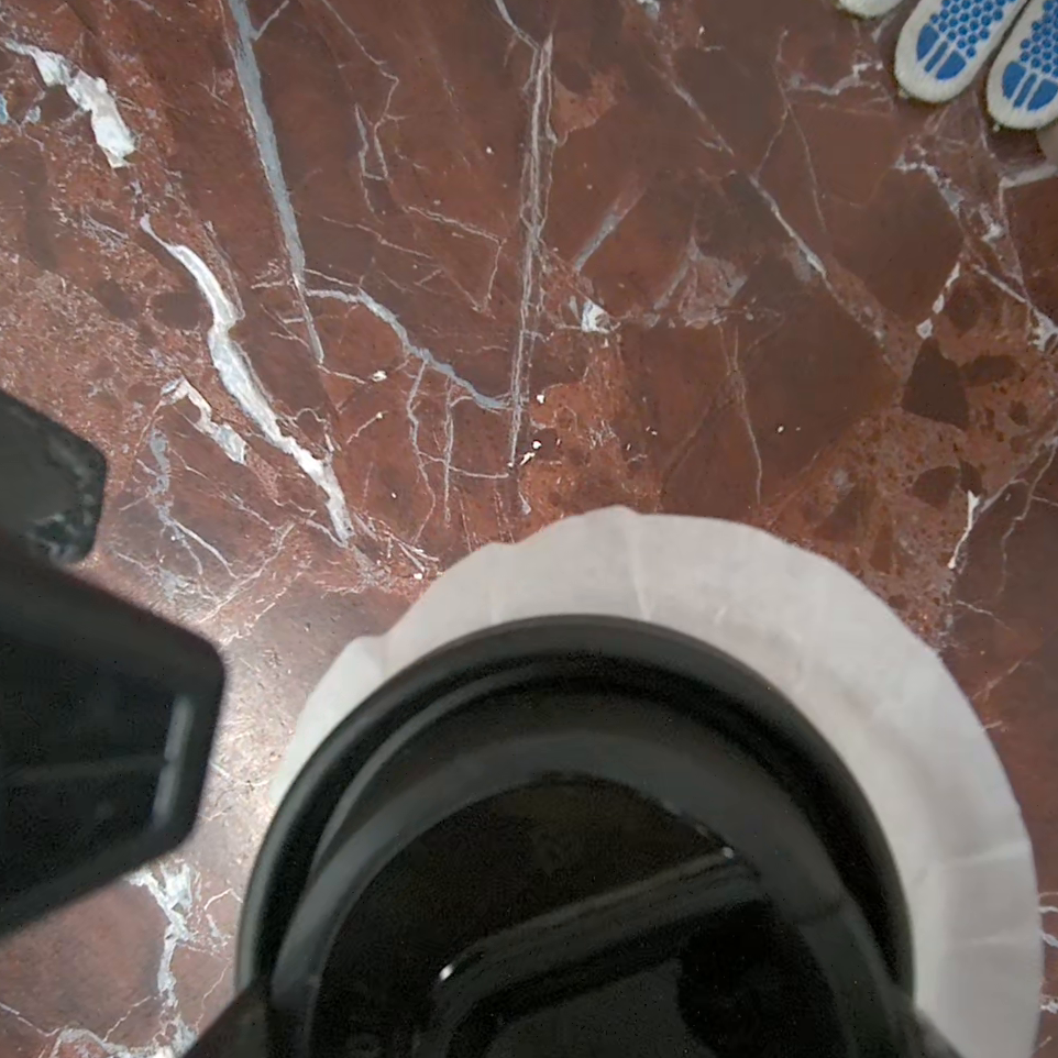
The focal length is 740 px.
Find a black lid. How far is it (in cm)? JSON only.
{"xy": [575, 923], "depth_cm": 8.4}
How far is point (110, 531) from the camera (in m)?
0.27
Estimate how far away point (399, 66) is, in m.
0.26
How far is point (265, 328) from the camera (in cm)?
26.4
